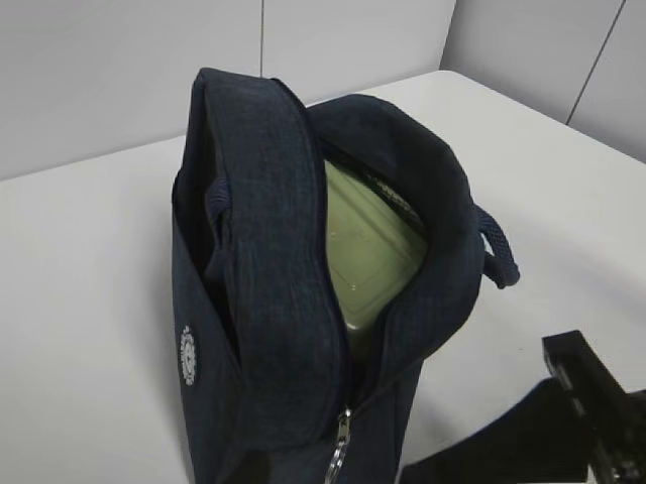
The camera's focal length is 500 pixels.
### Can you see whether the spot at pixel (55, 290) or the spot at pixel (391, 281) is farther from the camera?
The spot at pixel (55, 290)

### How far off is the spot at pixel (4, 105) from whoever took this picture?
468 millimetres

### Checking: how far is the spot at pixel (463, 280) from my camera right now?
240 millimetres

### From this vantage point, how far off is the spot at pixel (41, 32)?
453 millimetres

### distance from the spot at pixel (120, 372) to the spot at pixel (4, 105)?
284 millimetres

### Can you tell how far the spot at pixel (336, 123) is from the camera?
341 millimetres

